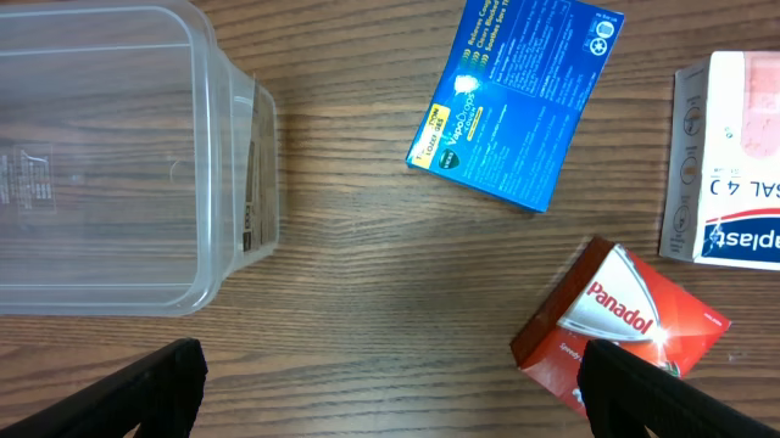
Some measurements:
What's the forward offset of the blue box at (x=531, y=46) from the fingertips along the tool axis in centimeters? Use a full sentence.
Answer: The fingertips would draw level with the blue box at (x=531, y=46) after a forward move of 16 centimetres.
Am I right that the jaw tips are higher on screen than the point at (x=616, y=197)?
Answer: No.
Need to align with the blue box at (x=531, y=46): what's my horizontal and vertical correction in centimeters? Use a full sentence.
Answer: To center the blue box at (x=531, y=46) on the tool axis, the gripper moves 8 centimetres to the right and 7 centimetres up.
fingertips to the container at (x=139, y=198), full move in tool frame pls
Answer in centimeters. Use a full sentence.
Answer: Shift 17 centimetres to the left, 3 centimetres down and 18 centimetres forward.
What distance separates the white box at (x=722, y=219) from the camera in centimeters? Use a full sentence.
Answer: The camera is separated from the white box at (x=722, y=219) by 19 centimetres.
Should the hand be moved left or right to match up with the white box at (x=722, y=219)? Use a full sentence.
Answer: The white box at (x=722, y=219) is positioned to the gripper's right.
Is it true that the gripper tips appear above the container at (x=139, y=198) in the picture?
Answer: No.
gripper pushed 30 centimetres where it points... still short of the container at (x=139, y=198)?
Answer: No
